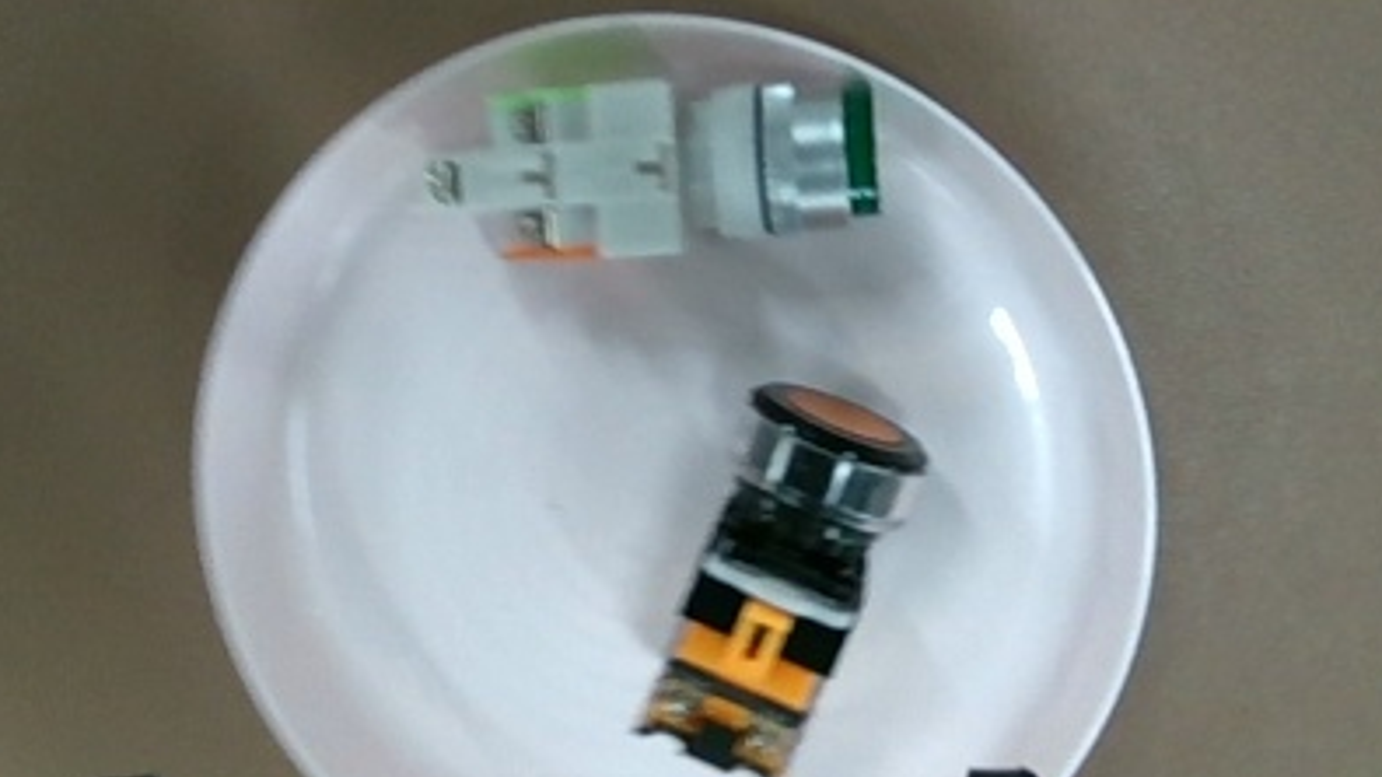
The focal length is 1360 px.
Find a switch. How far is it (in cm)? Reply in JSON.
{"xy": [785, 586], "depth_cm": 23.6}
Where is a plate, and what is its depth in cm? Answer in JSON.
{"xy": [337, 505], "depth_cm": 28.4}
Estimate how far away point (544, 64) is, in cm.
25.3
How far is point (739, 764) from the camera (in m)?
0.246
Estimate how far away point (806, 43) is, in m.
0.243
